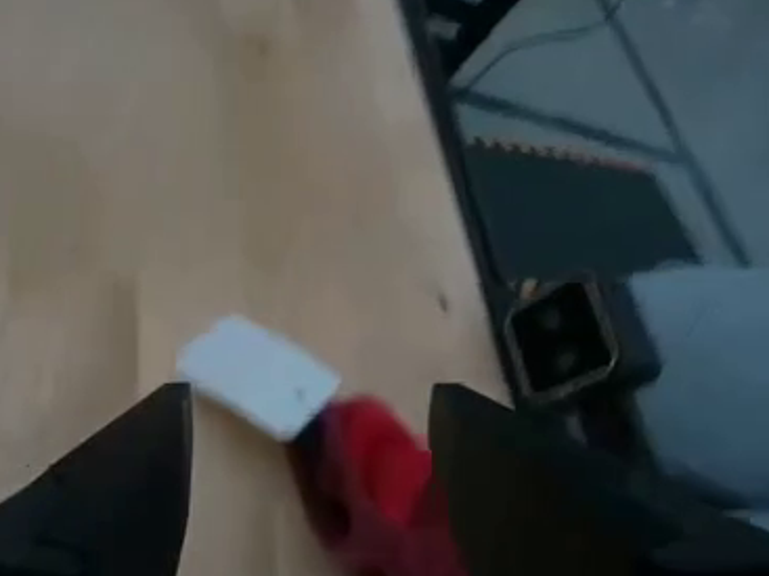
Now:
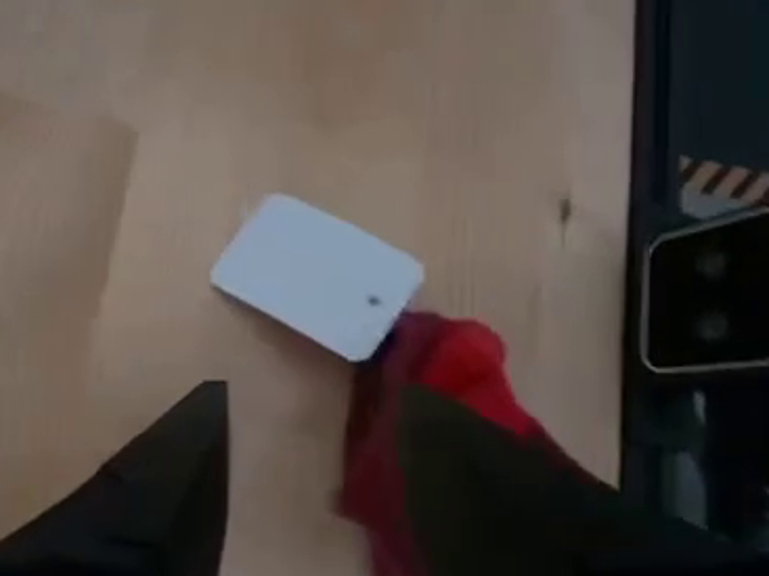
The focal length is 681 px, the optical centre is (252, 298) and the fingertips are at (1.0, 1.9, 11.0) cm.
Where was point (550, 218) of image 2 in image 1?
[434, 309]
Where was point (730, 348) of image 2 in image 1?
[578, 369]
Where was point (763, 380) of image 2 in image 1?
[607, 385]
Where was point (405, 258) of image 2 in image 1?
[324, 368]
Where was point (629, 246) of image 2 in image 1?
[492, 318]
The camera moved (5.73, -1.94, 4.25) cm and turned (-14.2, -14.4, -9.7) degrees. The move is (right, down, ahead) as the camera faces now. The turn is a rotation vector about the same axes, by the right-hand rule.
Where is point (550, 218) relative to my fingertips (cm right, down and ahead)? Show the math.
Same point in image 1: (434, 309)
Lens distortion: small
Without the rotation = (434, 309) rotated by (14.2, 14.4, 9.7) degrees = (652, 180)
Shift in x = 652 - 550 = 102 px
Pixels from centre = 652 - 252 = 400 px
Depth = (focal length · move right - pixels from centre · move ahead) / shift = (681 · 5.73 - 400 · 4.25) / 102 = (3902.13 - 1700) / 102 = 2202.13 / 102 = 21.6 cm
Right of the camera = (x - centre x) · depth / focal length = (550 - 252) · 21.6 / 681 = 9.5 cm
Down from the camera = (y - centre y) · depth / focal length = (218 - 298) · 21.6 / 681 = -2.5 cm
Offset = (right, down, depth) - fingertips = (9.5, -2.5, 21.6) - (1.0, 1.9, 11.0) = (8.5, -4.4, 10.6) cm
Is that point where the fingertips would close? no
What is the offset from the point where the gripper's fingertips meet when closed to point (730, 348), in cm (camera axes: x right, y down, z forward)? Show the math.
Same point in image 1: (578, 369)
Lens distortion: small
Without the rotation = (578, 369) rotated by (14.2, 14.4, 9.7) degrees = (814, 276)
Shift in x = 814 - 730 = 84 px
Pixels from centre = 814 - 252 = 562 px
Depth = (focal length · move right - pixels from centre · move ahead) / shift = (681 · 5.73 - 562 · 4.25) / 84 = (3902.13 - 2388.5) / 84 = 1513.63 / 84 = 18.0 cm
Right of the camera ≈ 12.8 cm
Down from the camera ≈ 1.3 cm
Offset = (right, down, depth) - fingertips = (12.8, 1.3, 18.0) - (1.0, 1.9, 11.0) = (11.8, -0.6, 7.0) cm
Is that point where the fingertips would close? no
